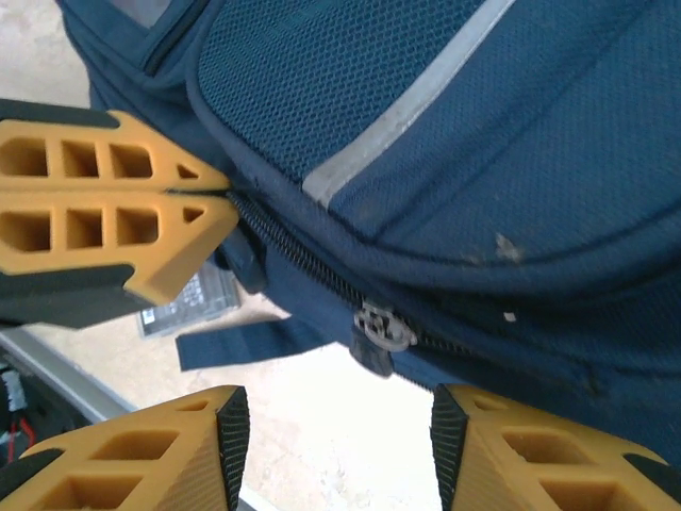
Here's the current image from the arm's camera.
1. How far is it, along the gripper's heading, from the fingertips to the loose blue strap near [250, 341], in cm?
Estimated 14.8 cm.
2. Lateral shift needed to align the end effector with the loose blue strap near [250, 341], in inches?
Looks like 2.4 in to the left.
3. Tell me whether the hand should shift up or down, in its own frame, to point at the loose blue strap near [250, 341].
You'd move down.
